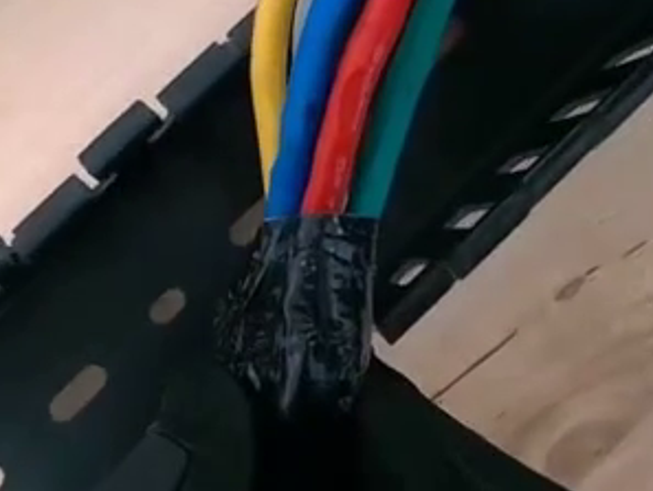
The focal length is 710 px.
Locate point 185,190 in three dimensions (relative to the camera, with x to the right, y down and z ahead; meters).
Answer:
(-0.031, -0.012, 0.155)

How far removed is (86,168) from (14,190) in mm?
20

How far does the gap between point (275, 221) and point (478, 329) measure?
3.22 inches

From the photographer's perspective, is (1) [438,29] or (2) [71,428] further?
(2) [71,428]

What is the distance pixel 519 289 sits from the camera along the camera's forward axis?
0.531 ft

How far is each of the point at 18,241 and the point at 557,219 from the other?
0.117 meters

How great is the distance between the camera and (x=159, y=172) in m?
0.154

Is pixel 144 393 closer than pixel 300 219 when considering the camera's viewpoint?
No

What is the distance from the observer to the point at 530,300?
162 millimetres

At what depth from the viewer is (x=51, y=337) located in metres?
0.152

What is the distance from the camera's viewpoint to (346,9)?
88mm

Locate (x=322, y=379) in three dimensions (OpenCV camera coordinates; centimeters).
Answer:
(-0.1, 1.6, 8.4)

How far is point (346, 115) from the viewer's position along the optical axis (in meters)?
0.088

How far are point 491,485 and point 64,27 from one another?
0.134m

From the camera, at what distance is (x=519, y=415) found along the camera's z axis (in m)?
0.161

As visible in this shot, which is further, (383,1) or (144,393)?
(144,393)

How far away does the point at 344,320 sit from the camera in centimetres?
8.7
